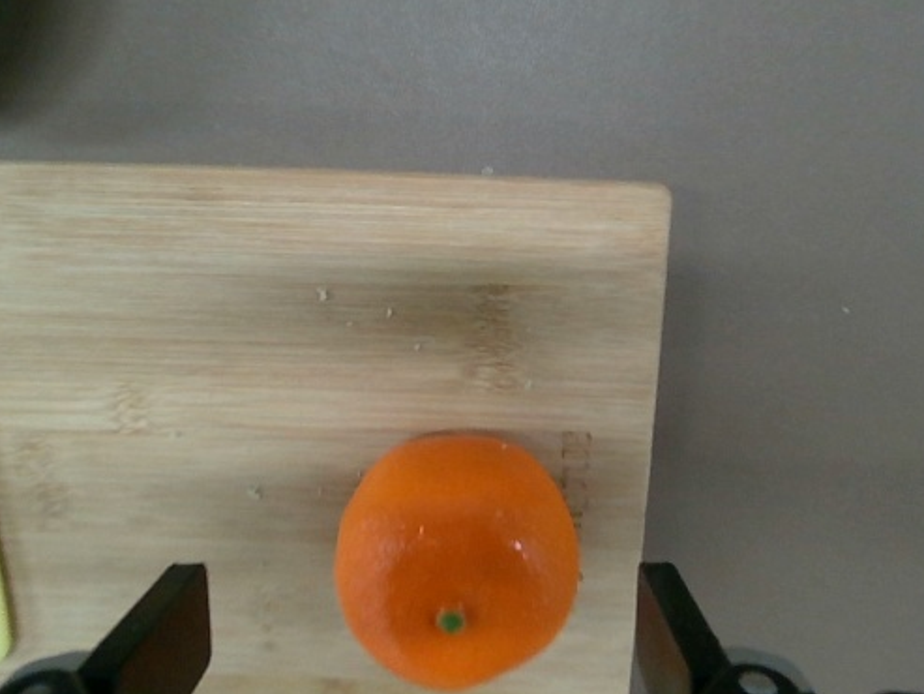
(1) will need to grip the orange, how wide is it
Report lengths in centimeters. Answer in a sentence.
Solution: Measured across, the orange comes to 7.2 cm.
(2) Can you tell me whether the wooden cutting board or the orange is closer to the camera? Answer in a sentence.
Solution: Depth-wise, of the wooden cutting board and the orange, the nearer is the orange.
